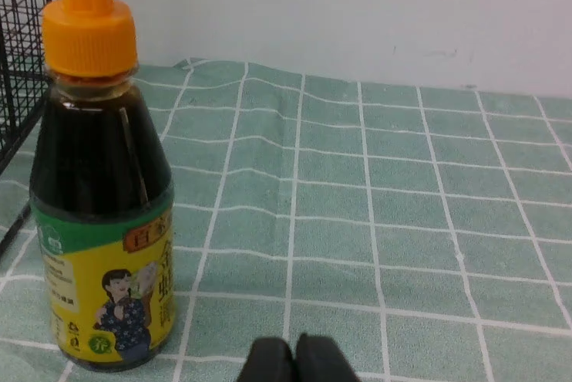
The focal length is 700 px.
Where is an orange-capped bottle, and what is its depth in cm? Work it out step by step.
Position in the image: (99, 172)
Edge pixels: (35, 148), (161, 147)
Span in the image = √((161 - 35)² + (148 - 147)²) = 126 px
Real span ≈ 4.7 cm
Depth = focal length × real span / span in the image = 700 × 4.7 / 126 = 26.1 cm
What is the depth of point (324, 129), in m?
0.517
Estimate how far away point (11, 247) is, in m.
0.380
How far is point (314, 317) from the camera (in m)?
0.351
